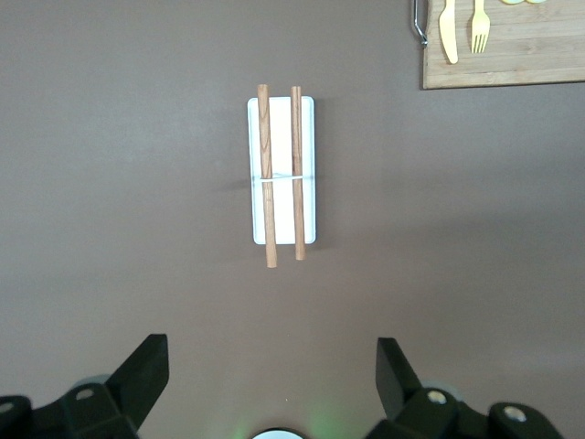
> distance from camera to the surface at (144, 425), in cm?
69.2 centimetres
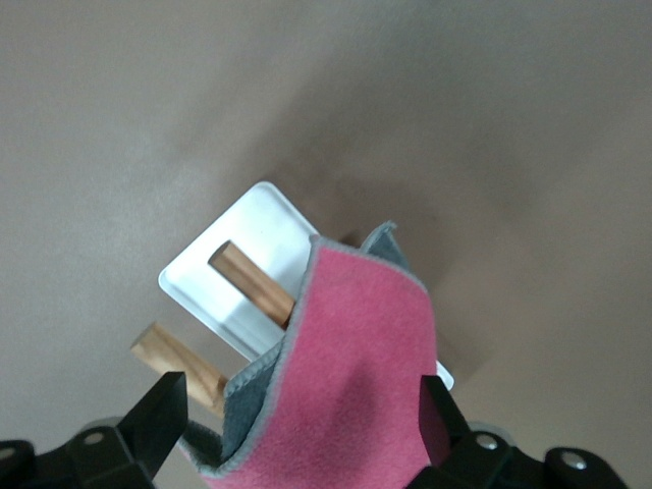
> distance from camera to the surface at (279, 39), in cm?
24.1 centimetres
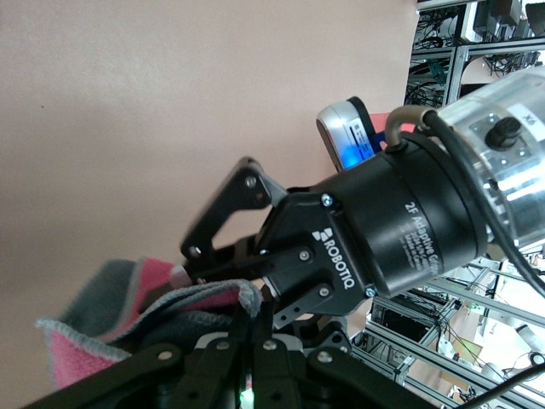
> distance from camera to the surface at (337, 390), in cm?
10.2 centimetres
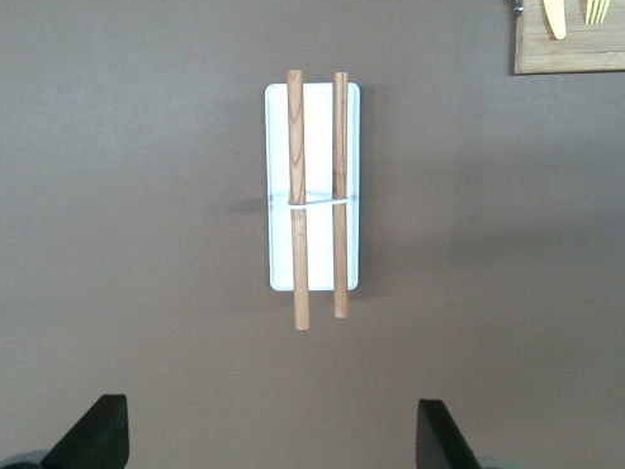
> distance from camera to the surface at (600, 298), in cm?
61.0 centimetres
